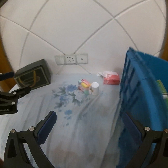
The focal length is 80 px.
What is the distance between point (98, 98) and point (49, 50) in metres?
0.489

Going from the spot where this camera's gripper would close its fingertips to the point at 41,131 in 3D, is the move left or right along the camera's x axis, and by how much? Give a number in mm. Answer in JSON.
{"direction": "left", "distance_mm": 56}

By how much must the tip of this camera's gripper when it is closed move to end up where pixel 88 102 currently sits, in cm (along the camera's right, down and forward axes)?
(1.4, 6.6, 32.4)

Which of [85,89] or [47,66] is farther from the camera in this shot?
[47,66]

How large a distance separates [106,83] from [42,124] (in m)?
0.513

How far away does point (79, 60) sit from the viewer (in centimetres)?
57.2

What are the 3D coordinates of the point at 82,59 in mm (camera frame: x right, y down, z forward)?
(-13, -177, 564)

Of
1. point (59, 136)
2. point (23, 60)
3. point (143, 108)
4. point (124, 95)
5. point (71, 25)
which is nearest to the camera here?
point (143, 108)

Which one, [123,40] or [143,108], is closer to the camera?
[143,108]

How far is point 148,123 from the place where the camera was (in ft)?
0.295

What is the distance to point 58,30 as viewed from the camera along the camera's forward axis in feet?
1.385

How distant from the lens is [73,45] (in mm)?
501

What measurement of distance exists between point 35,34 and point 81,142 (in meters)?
0.741

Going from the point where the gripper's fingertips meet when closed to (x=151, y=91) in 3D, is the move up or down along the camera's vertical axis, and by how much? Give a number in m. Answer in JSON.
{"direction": "up", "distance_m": 0.031}

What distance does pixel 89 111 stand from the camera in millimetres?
410

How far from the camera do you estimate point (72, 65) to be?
0.607m

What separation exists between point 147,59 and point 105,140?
0.422 metres

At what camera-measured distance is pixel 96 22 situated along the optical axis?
0.376m

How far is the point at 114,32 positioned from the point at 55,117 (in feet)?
1.747

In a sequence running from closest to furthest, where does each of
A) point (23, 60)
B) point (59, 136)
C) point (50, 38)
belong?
point (59, 136) < point (50, 38) < point (23, 60)

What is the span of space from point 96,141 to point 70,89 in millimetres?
360

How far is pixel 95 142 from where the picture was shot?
286 mm

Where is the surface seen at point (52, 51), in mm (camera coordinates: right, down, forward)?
(-238, -243, 536)

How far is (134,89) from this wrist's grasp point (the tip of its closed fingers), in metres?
0.142

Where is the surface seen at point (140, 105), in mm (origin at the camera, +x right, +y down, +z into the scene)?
(121, 45, 134)

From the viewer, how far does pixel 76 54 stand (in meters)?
0.540

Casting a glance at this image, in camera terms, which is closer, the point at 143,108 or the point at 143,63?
the point at 143,108
